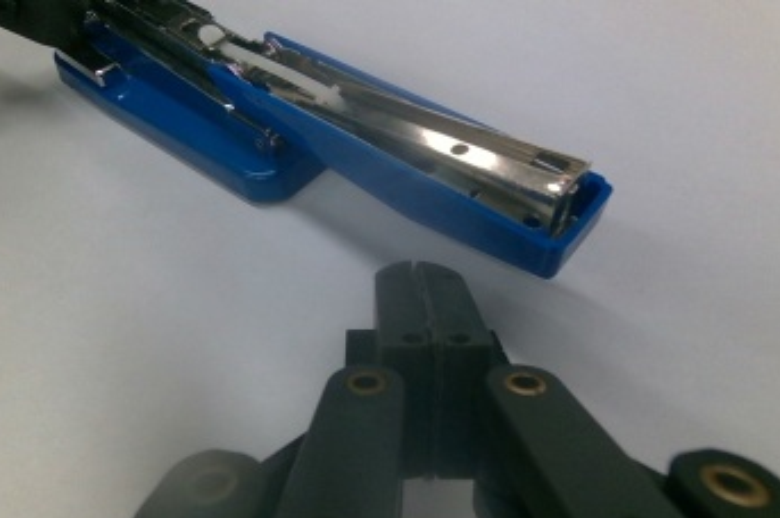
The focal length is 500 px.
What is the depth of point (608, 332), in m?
0.12
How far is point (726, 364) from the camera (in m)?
0.12
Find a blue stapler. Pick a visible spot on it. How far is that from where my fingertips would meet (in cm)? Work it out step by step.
Where the fingertips would meet: at (408, 300), depth: about 11.2 cm
Blue stapler: at (269, 114), depth: about 14.1 cm
Forward = object depth - fingertip depth = 14.1 - 11.2 = 2.9 cm
Right of the fingertips: about -3.8 cm
Down from the fingertips: about -5.2 cm
Distance = sqrt(forward^2 + right^2 + down^2) = sqrt(2.9^2 + (-3.8)^2 + (-5.2)^2) = 7.1 cm
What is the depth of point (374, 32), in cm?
20.9
